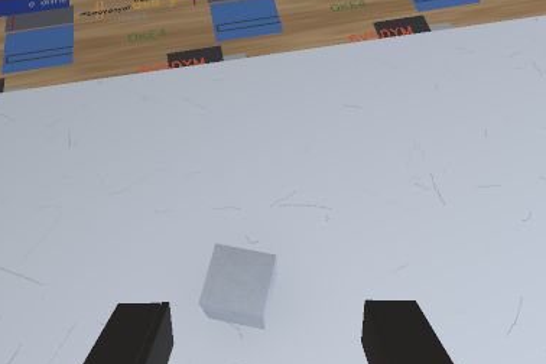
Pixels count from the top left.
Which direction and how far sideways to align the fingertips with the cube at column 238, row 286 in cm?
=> left: 1.3 cm
